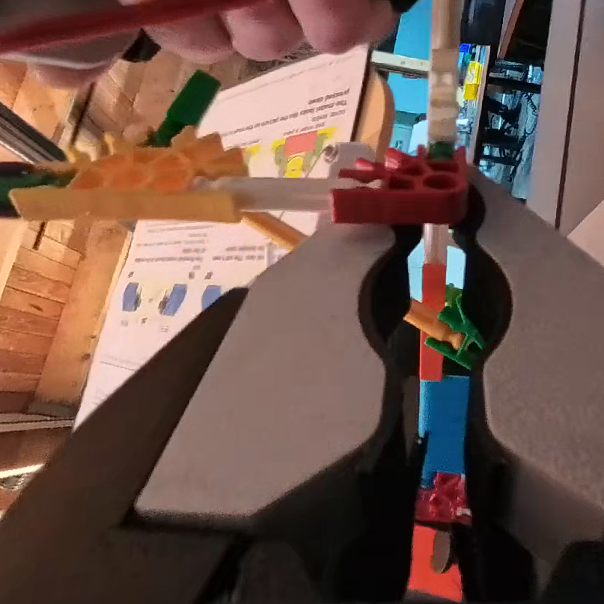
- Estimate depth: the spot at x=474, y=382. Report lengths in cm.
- The depth of the spot at x=474, y=382 is 7.8 centimetres.
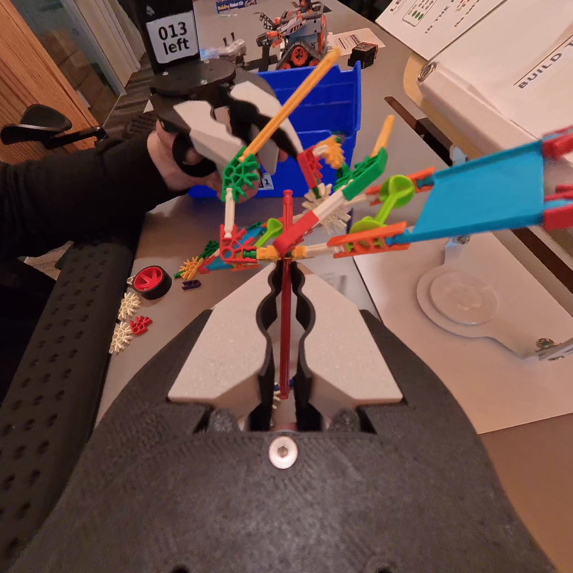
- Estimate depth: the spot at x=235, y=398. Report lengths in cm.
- The depth of the spot at x=235, y=398 is 6.6 centimetres.
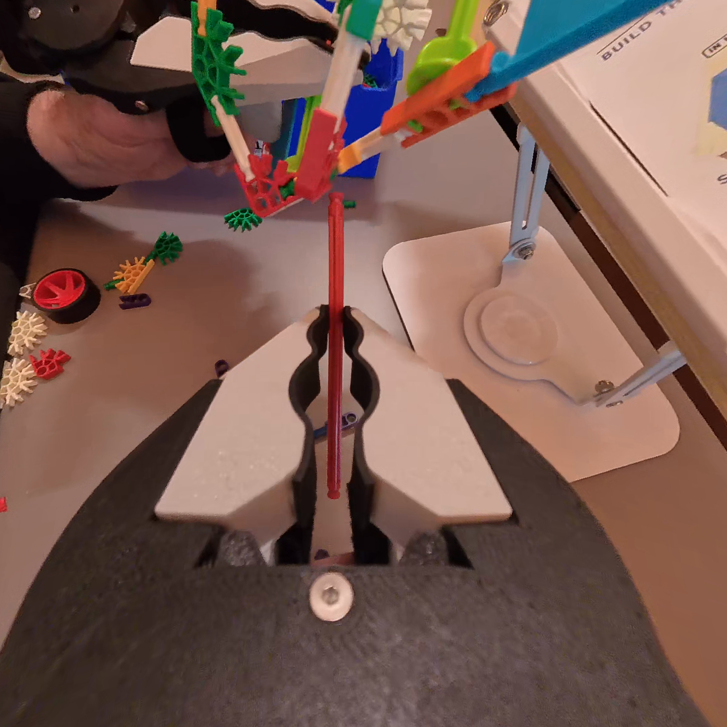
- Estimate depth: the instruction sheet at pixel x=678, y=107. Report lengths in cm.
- The depth of the instruction sheet at pixel x=678, y=107 is 14.1 centimetres.
